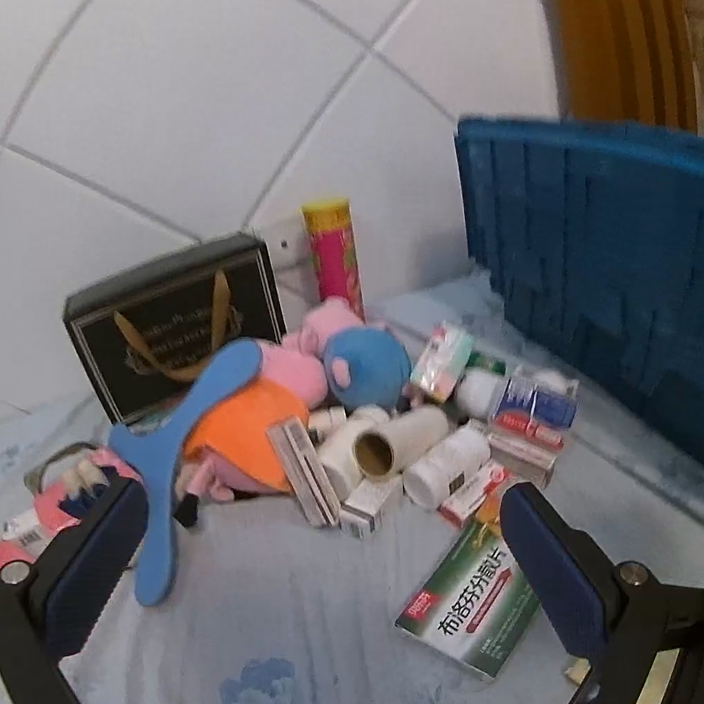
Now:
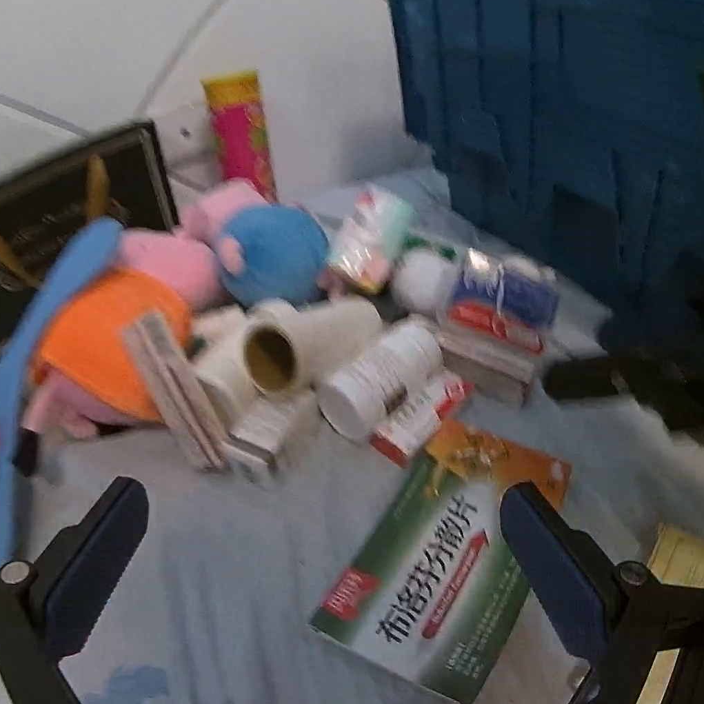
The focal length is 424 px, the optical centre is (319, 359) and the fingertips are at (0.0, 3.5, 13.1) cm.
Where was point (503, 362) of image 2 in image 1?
[532, 455]
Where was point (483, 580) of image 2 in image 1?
[506, 599]
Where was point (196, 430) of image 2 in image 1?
[321, 500]
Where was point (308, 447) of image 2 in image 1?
[395, 512]
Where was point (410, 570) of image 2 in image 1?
[461, 591]
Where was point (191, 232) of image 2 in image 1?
[306, 348]
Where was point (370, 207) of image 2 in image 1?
[442, 338]
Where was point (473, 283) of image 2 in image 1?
[514, 397]
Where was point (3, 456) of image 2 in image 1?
[156, 509]
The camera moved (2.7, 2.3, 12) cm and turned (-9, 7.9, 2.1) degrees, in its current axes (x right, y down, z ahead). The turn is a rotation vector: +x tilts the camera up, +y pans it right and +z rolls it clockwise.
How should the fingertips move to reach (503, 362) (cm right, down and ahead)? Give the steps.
In image 1: (532, 455)
Lens distortion: too large to triangulate
Depth by eye ≈ 25.9 cm
Right of the camera ≈ 12.1 cm
Down from the camera ≈ 0.2 cm
From the fingertips = (right, down, depth) - fingertips = (12.1, 0.2, 25.9) - (0.0, 3.5, 13.1) = (12.1, -3.3, 12.8) cm
Between the fingers? no
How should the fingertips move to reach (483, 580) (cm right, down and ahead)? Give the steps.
In image 1: (506, 599)
Lens distortion: too large to triangulate
Depth by eye ≈ 16.7 cm
Right of the camera ≈ 7.6 cm
Down from the camera ≈ 10.3 cm
From the fingertips = (right, down, depth) - fingertips = (7.6, 10.3, 16.7) - (0.0, 3.5, 13.1) = (7.6, 6.8, 3.6) cm
Between the fingers? no
